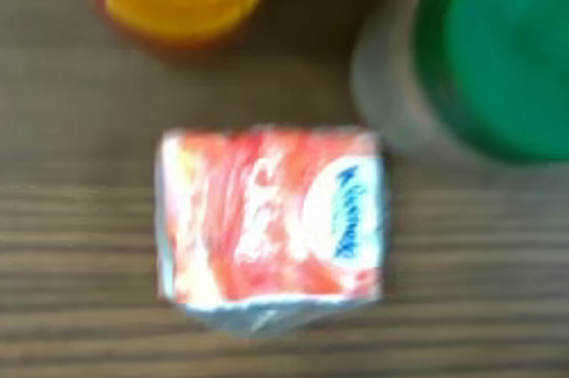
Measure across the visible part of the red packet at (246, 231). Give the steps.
Real size ≈ 7.0 cm
Opposite edges: (157, 235), (383, 225)
Size in pixels = sqrt((383 - 157)^2 + (235 - 225)^2) = 226 px
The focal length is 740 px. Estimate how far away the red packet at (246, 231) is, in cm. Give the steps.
Distance from the camera = focal length * real size / size in pixels = 740 * 7.0 / 226 = 22.9 cm
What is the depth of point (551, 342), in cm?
26.9
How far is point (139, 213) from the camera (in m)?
0.25
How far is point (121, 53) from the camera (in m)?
0.25
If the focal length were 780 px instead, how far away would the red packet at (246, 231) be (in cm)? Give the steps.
Distance from the camera = focal length * real size / size in pixels = 780 * 7.0 / 226 = 24.2 cm
